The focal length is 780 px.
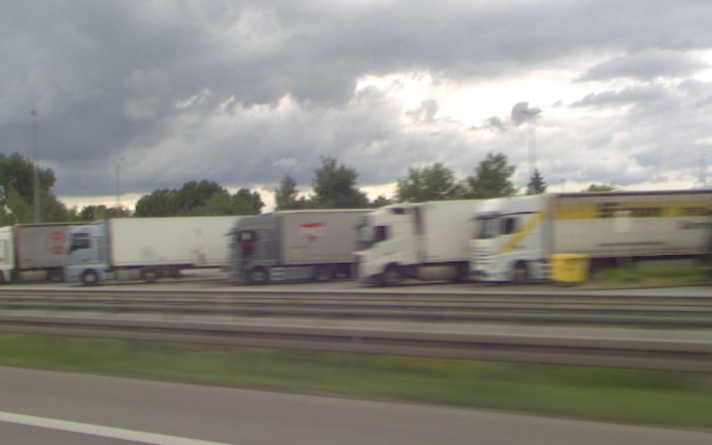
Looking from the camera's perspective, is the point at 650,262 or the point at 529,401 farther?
the point at 650,262

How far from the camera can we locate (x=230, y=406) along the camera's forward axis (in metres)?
8.46

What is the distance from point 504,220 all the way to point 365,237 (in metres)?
6.81

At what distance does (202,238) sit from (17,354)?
37027 millimetres

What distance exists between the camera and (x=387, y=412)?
26.7 feet

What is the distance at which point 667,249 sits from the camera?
3632 centimetres

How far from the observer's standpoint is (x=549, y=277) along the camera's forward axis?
115 ft

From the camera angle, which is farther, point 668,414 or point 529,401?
point 529,401

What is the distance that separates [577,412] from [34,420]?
544 centimetres

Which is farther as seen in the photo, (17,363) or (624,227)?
(624,227)

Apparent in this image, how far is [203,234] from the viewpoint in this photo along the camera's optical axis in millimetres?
45653

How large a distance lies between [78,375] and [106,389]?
61.4 inches

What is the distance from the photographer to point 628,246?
3597 centimetres

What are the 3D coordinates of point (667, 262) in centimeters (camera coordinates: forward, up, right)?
(3635, -179, 1426)

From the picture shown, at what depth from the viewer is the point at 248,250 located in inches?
1700

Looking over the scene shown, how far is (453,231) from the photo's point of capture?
3832cm

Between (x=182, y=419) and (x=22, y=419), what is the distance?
1607mm

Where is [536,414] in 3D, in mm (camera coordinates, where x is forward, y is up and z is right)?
(7982, -1888, 1840)

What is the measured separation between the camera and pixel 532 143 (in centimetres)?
6377

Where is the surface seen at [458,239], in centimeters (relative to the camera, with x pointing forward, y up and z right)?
(3837, -82, 496)

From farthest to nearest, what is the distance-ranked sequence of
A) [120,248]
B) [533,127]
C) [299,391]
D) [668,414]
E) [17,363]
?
[533,127] > [120,248] > [17,363] > [299,391] > [668,414]

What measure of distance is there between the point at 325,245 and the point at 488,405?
35695 millimetres

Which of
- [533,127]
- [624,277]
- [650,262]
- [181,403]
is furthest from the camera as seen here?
[533,127]
